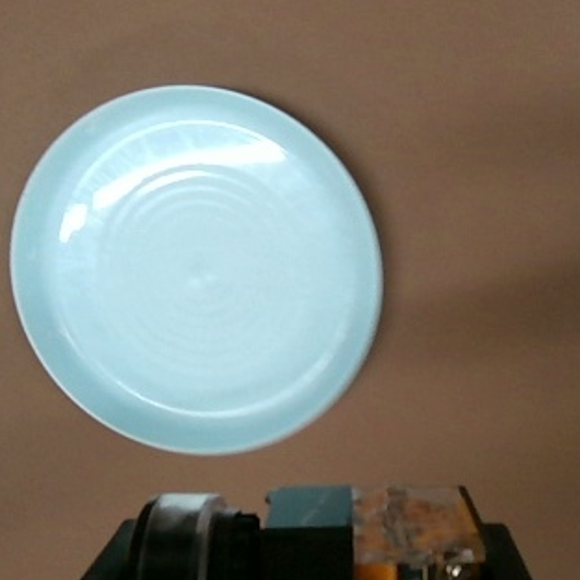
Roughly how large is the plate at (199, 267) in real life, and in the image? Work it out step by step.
True size ~ 18.6 cm
Opposite edges: (12, 269), (380, 269)
Apparent size = 380 - 12 = 368 px
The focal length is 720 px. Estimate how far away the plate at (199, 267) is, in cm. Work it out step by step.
Distance = focal length * true size / apparent size = 720 * 18.6 / 368 = 36.4 cm
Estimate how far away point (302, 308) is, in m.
0.369
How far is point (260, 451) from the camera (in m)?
0.395
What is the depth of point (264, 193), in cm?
35.6
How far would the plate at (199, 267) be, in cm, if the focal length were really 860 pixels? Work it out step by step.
Distance = focal length * true size / apparent size = 860 * 18.6 / 368 = 43.5 cm
